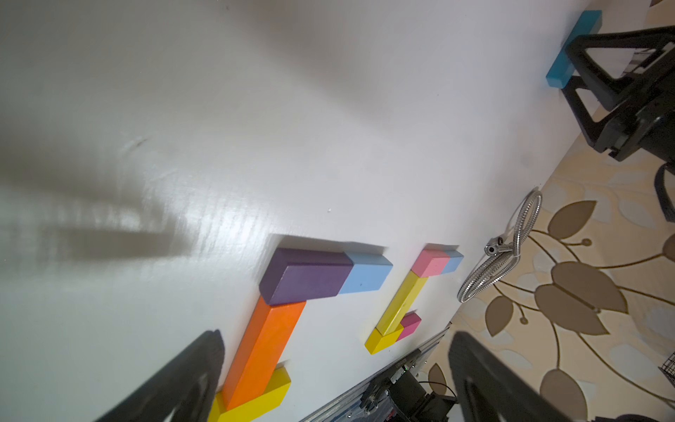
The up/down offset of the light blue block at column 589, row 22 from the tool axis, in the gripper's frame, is 138 mm up.
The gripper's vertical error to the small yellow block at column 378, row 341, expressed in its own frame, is 190 mm down.
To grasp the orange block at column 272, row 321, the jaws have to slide left.
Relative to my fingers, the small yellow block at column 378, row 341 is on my right.
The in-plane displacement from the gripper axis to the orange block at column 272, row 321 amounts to 41 mm left and 38 mm down.
